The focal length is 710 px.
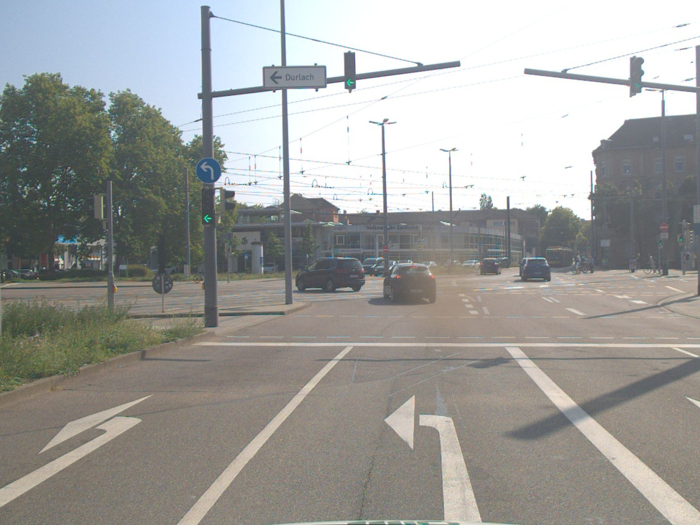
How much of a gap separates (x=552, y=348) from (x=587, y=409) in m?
5.44

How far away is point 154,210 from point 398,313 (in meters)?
57.7

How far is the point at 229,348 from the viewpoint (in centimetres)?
1262

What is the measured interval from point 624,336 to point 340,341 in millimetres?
6164

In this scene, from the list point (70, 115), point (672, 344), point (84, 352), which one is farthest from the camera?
point (70, 115)

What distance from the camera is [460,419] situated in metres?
6.90

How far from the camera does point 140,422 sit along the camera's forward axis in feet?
22.1

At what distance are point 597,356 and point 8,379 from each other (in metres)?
8.71

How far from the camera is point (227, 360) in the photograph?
11067mm

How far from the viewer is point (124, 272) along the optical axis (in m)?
79.5

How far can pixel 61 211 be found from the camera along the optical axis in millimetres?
70781

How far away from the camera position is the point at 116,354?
10.7 meters

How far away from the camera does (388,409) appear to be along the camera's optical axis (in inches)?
290

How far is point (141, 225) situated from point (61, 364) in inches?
2788

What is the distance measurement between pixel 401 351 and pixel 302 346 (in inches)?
79.2

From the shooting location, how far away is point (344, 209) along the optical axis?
6698 cm

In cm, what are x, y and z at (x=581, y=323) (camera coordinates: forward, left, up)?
(1810, -597, -150)

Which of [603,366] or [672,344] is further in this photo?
[672,344]

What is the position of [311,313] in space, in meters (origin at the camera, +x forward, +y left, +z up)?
(21.12, 1.16, -1.46)

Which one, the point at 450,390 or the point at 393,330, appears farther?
the point at 393,330

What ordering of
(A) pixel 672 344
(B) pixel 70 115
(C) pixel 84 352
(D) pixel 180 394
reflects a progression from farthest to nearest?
(B) pixel 70 115, (A) pixel 672 344, (C) pixel 84 352, (D) pixel 180 394

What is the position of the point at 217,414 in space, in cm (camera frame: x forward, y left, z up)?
(713, 133, -146)

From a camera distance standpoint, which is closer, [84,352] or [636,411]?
[636,411]
